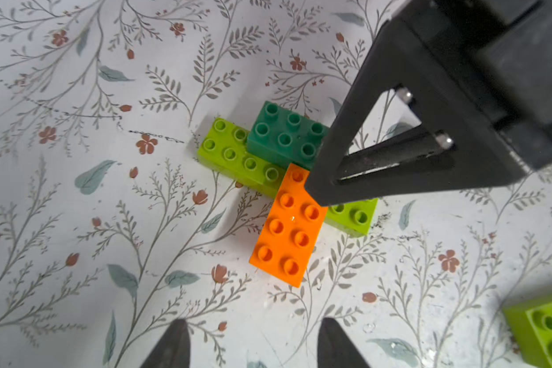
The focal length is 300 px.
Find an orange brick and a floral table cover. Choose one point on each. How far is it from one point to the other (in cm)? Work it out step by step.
Orange brick: at (294, 220), depth ≈ 18.0 cm
Floral table cover: at (47, 227), depth ≈ 21.7 cm
Difference across the image ≈ 17.6 cm
Depth difference = 21.7 - 18.0 = 3.7 cm
Total distance = sqrt(difference across the image^2 + depth difference^2) = sqrt(17.6^2 + 3.7^2) = 18.0 cm
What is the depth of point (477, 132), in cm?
9.1
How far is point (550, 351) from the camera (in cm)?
17.4
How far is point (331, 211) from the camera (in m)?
0.201
